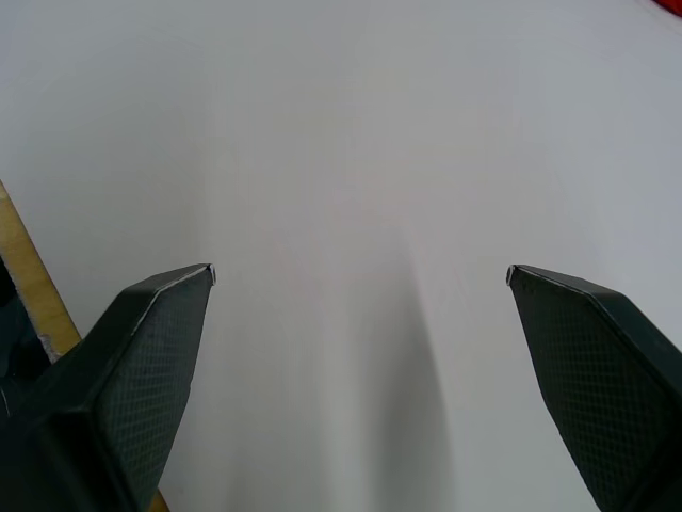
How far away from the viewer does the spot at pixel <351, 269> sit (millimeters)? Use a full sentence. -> The spot at pixel <351, 269> is at a depth of 130 mm.
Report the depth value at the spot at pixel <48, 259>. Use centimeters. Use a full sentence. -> The spot at pixel <48, 259> has a depth from the camera of 11.3 cm.
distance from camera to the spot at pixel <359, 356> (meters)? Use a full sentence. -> Looking through the camera, the spot at pixel <359, 356> is about 0.118 m away.
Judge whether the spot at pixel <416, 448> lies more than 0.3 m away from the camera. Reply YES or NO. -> NO.
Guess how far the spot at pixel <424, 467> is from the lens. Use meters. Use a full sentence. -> The distance from the camera to the spot at pixel <424, 467> is 0.108 m.
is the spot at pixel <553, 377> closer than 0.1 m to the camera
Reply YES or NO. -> YES.
